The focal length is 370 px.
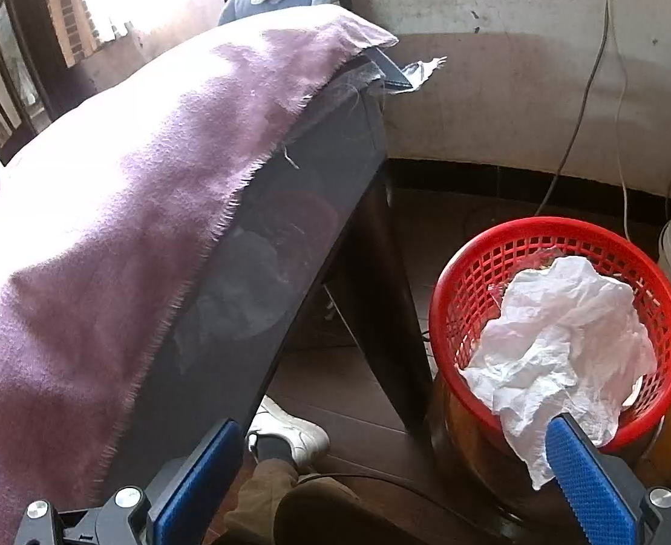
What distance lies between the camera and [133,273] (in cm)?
10.2

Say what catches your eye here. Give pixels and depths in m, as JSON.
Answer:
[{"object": "basket", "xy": [455, 288], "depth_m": 0.287}]

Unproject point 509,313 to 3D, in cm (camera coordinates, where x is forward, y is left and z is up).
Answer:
(24.0, -12.1, -2.7)

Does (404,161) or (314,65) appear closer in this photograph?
(314,65)

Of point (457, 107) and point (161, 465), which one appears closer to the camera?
point (161, 465)

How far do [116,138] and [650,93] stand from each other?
41.60 inches

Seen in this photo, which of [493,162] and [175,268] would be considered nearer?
[175,268]

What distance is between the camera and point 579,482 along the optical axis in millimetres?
74

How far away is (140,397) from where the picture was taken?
0.332 feet

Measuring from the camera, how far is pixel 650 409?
0.166 m

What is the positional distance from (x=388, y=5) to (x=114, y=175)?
3.134 feet

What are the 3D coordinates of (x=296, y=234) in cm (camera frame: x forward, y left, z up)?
(18.2, 1.9, 1.8)

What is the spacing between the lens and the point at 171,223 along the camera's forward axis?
11.1 centimetres

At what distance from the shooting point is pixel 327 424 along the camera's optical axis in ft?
2.594

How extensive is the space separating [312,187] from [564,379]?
0.589ft

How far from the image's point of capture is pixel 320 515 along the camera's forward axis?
0.982 feet

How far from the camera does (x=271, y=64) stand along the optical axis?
0.496ft

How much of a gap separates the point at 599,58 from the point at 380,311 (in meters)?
0.835
